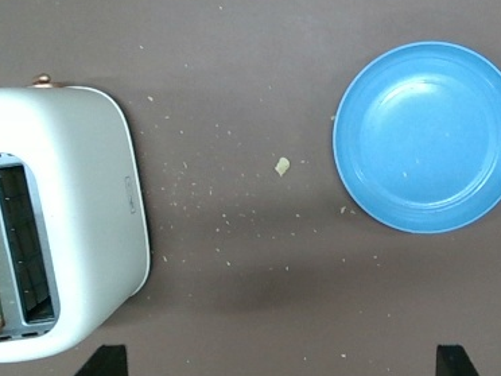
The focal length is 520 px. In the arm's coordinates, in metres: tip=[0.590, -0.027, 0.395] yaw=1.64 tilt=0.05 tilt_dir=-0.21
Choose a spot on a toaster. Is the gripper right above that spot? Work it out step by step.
Toaster: pixel (82, 193)
Spot straight below the gripper: (312, 165)
Gap right in the image: about -0.185 m
Gap up in the image: about 0.002 m
Image right, in the arm's axes = (cos(yaw), sin(yaw)) = (cos(1.64), sin(1.64)) = (-0.069, 0.998)
Image up, in the arm's axes = (-sin(yaw), cos(yaw)) = (-0.998, -0.069)
Move = gap right * image right + gap up * image up = -0.185 * (-0.069, 0.998) + 0.002 * (-0.998, -0.069) = (0.011, -0.185) m
Target = tip + move = (0.590, -0.027) + (0.011, -0.185) = (0.601, -0.212) m
Length of the move = sqrt(0.011^2 + (-0.185)^2) = 0.185 m
Lined up (within 0.02 m)? 0.185 >= 0.02, so no
